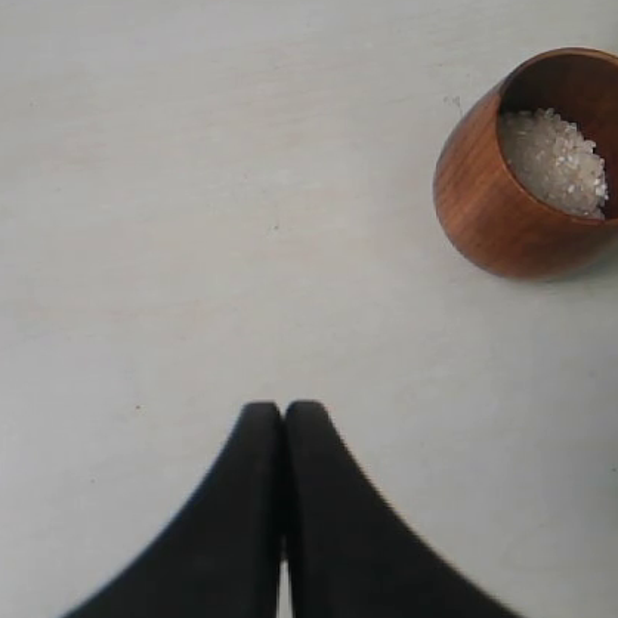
From the fingertips, the distance to the cup at pixel (x=513, y=215) comes to 159 mm.
